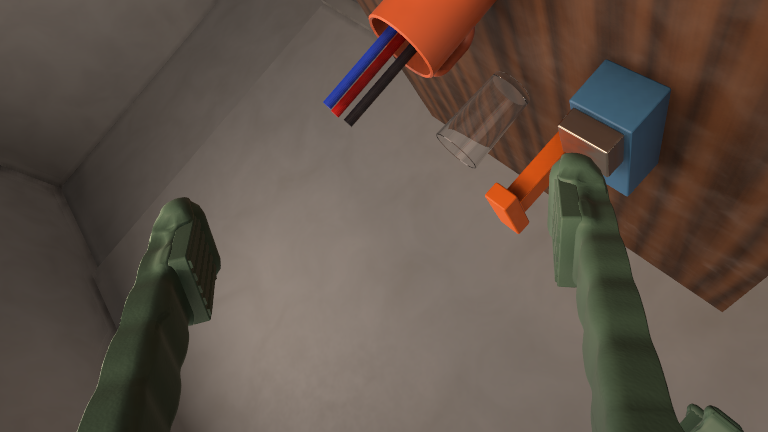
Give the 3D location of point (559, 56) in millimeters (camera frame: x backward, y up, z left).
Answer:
(-454, 155, -171)

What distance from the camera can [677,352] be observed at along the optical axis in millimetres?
2110

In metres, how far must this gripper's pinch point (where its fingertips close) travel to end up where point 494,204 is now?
0.282

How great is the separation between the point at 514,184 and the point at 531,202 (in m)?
0.029

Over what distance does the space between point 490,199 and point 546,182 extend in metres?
0.067

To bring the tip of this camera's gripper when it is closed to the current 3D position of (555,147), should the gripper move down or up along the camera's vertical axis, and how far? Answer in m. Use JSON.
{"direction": "up", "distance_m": 0.065}

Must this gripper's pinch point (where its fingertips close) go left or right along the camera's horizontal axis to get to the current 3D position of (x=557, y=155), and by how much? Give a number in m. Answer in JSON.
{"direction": "right", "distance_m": 0.169}

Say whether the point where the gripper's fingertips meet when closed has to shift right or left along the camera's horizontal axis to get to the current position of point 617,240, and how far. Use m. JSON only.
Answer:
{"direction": "right", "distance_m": 0.064}

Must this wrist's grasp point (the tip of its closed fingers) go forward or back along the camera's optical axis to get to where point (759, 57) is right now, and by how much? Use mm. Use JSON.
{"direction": "forward", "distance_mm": 107}

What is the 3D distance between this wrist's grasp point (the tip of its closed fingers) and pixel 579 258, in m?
0.076

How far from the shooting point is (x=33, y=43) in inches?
161.34

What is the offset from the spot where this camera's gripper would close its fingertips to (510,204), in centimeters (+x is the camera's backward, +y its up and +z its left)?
(-25.1, 0.9, -11.8)

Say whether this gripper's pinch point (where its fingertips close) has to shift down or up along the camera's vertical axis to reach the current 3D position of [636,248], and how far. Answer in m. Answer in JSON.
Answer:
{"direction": "down", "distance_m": 0.056}

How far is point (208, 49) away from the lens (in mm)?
4662

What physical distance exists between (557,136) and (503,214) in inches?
3.65

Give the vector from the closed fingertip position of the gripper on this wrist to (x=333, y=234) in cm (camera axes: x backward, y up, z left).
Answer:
(-295.0, -12.5, 33.5)

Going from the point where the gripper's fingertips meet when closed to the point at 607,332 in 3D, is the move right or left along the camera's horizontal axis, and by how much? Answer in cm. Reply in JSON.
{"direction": "right", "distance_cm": 4.9}

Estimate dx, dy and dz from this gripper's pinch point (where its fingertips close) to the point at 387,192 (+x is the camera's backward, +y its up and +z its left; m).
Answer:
(-2.878, 0.153, -0.026)

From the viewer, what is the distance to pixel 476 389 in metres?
2.420

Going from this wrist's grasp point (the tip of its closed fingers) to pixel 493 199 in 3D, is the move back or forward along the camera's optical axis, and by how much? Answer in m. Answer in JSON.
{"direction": "forward", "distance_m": 0.258}
